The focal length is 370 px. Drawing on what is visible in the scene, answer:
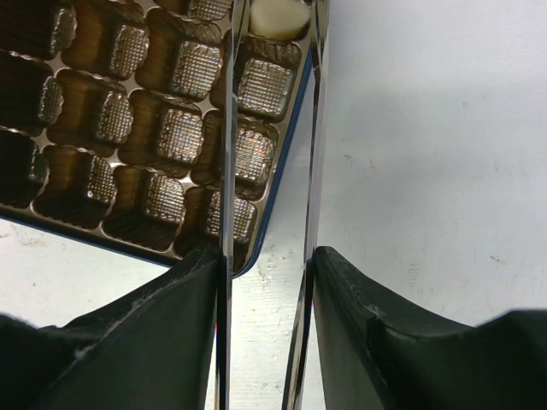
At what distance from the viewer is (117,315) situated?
7.6 cm

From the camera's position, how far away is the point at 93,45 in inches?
8.33

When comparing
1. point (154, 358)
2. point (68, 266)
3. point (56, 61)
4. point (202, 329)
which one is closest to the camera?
point (154, 358)

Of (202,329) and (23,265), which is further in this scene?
(23,265)

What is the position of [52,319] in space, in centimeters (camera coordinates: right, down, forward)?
(-16.7, 8.7, 27.8)

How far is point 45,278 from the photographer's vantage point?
274 millimetres

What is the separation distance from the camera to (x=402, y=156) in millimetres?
243

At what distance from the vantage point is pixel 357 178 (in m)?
0.247

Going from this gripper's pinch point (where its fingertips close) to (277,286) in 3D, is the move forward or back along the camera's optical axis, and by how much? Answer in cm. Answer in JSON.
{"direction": "forward", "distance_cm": 11.3}

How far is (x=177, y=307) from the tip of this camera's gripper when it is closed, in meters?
0.067

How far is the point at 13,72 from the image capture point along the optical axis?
0.216 metres

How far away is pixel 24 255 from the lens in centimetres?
27.2

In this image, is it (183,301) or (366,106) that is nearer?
(183,301)

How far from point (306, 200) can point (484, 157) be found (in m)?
0.118

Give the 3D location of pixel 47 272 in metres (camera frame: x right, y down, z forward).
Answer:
(-0.168, 0.050, 0.273)

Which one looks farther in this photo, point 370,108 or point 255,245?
point 370,108

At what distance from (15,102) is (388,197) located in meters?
0.245

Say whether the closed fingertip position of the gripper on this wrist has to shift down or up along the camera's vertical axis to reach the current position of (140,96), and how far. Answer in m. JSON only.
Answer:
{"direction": "up", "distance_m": 0.081}

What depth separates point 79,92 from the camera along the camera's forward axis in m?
0.215

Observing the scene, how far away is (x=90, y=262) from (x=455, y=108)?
0.896 feet

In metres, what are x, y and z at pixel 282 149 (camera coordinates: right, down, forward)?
(0.005, -0.029, 0.194)

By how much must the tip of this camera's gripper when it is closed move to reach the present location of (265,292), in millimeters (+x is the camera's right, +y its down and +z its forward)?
(-2, 44, 114)

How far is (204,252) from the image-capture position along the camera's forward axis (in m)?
0.128

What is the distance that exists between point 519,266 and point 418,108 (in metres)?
0.126

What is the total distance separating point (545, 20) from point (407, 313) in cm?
24.5

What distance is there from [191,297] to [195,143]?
156 mm

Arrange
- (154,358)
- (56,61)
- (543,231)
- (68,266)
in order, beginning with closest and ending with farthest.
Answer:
1. (154,358)
2. (56,61)
3. (543,231)
4. (68,266)
